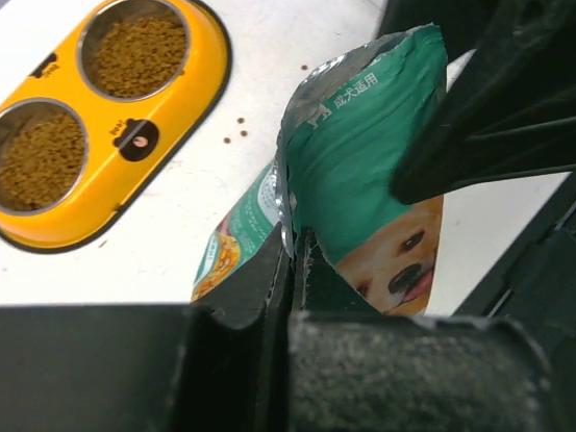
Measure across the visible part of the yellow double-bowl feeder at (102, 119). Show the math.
True size ~ 18.6 cm
Opposite edges: (43, 62), (156, 171)
Size in pixels = sqrt((156 - 43)**2 + (171 - 62)**2) = 157 px
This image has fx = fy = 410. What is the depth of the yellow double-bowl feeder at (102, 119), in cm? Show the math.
Depth = focal length * true size / size in pixels = 410 * 18.6 / 157 = 48.6 cm
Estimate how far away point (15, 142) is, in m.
0.492
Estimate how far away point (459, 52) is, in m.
0.176
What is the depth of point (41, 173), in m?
0.465
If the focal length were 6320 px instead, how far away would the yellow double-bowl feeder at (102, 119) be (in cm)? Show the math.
Depth = focal length * true size / size in pixels = 6320 * 18.6 / 157 = 748.7 cm
